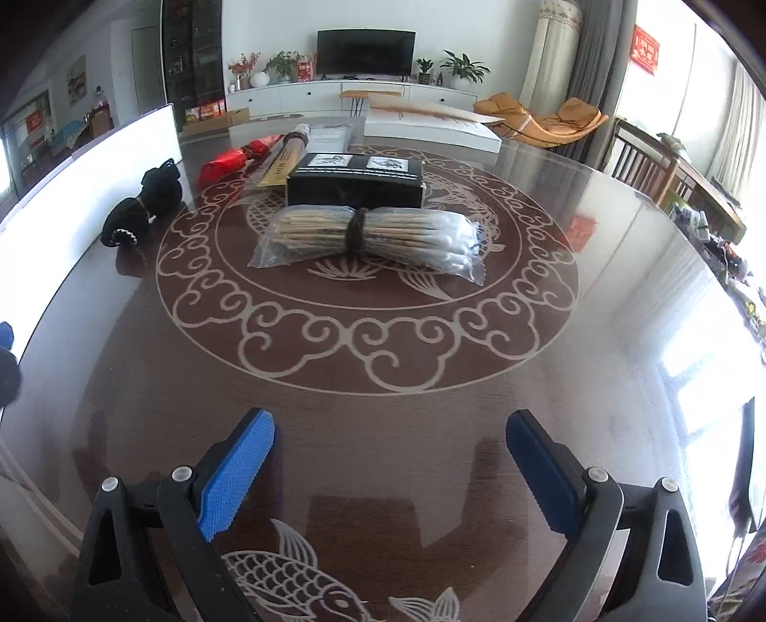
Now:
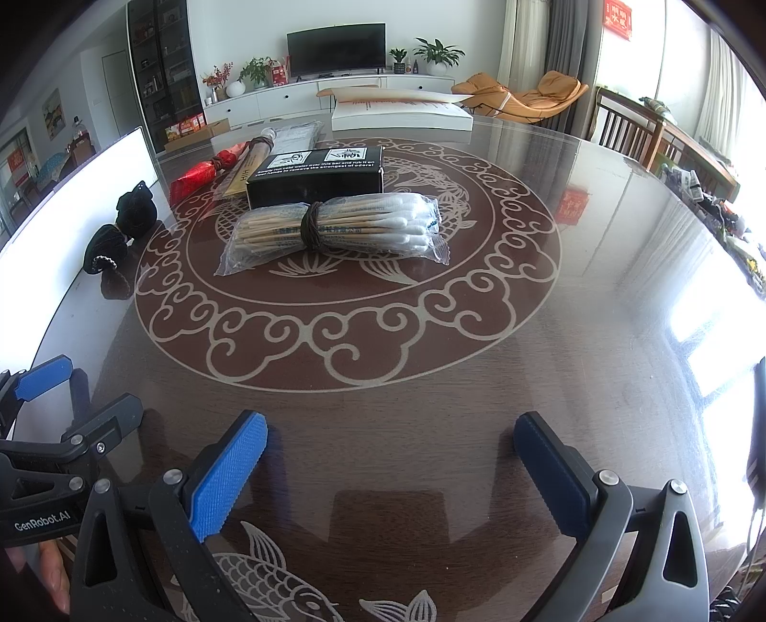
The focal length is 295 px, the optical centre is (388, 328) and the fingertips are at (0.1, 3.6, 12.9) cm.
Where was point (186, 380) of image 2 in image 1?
[216, 370]
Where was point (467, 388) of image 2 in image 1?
[495, 402]
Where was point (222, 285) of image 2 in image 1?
[255, 277]
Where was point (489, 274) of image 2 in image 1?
[516, 298]
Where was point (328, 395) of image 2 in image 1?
[368, 399]
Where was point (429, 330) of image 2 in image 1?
[463, 345]
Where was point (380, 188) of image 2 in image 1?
[420, 202]
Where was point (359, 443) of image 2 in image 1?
[397, 446]
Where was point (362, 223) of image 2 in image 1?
[408, 235]
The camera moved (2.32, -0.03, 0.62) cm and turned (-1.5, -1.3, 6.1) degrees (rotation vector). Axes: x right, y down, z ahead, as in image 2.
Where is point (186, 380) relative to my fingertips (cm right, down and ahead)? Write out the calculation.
Match in image 1: (216, 370)
Lens distortion: too large to triangulate
Depth ≈ 12.6 cm
Right of the camera ≈ -10.5 cm
Down from the camera ≈ 2.7 cm
Offset = (right, down, depth) - fingertips = (-10.5, 2.7, 12.6) - (0.1, 3.6, 12.9) = (-10.6, -0.9, -0.3) cm
Would the fingertips close on that exact spot? no
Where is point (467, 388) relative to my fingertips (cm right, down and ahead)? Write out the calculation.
Match in image 1: (495, 402)
Lens distortion: too large to triangulate
Depth ≈ 12.6 cm
Right of the camera ≈ 3.5 cm
Down from the camera ≈ 2.7 cm
Offset = (right, down, depth) - fingertips = (3.5, 2.7, 12.6) - (0.1, 3.6, 12.9) = (3.4, -0.9, -0.3) cm
Would the fingertips close on that exact spot? maybe
